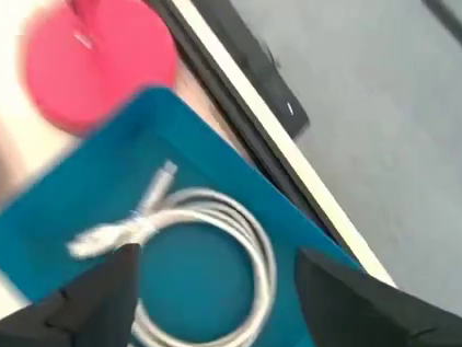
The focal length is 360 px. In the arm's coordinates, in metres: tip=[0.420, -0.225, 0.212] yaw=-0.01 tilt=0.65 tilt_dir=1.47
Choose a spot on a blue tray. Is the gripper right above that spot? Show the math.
Blue tray: pixel (197, 273)
Going straight down, the gripper lands at: (180, 287)
Error right in the picture ~ 0.015 m
Error up in the picture ~ 0.012 m
Picture right, in the arm's axes = (cos(yaw), sin(yaw)) = (cos(-0.01), sin(-0.01)) = (1.000, -0.010)
Picture up, in the arm's axes = (-sin(yaw), cos(yaw)) = (0.010, 1.000)
Move = error right * picture right + error up * picture up = 0.015 * (1.000, -0.010) + 0.012 * (0.010, 1.000) = (0.015, 0.012) m
Goal = tip + move = (0.420, -0.225) + (0.015, 0.012) = (0.435, -0.213) m
Length of the move = sqrt(0.015**2 + 0.012**2) = 0.019 m
Lined up (within 0.02 m)? 0.019 < 0.02, so yes
